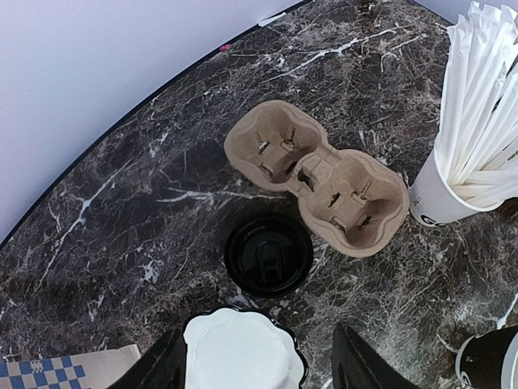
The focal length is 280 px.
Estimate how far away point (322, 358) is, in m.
0.26
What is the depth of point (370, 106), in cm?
35.3
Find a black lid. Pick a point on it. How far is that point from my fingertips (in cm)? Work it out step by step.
Where the fingertips would meet: at (259, 342), depth ≈ 9.2 cm
Black lid: at (269, 254), depth ≈ 29.1 cm
Forward = object depth - fingertip depth = 29.1 - 9.2 = 19.9 cm
Right of the fingertips ≈ 1.5 cm
Down from the fingertips ≈ 0.8 cm
Straight-line distance = √(forward² + right² + down²) = √(19.9² + 1.5² + 0.8²) = 20.0 cm
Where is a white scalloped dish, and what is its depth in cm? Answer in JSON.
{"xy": [239, 352], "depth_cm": 26.5}
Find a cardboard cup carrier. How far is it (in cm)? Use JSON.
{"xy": [320, 174], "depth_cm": 28.4}
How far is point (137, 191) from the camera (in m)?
0.37
